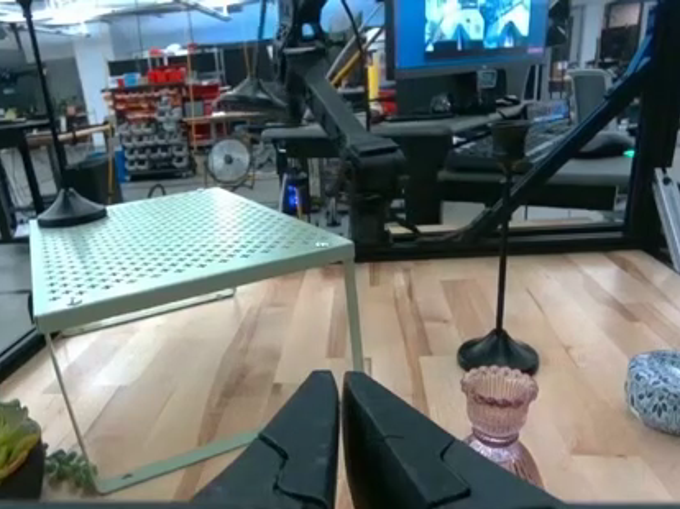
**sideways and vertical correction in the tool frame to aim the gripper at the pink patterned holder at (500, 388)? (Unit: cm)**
10.1 centimeters right, then 8.5 centimeters down

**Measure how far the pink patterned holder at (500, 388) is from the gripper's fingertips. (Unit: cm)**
20.2 centimeters

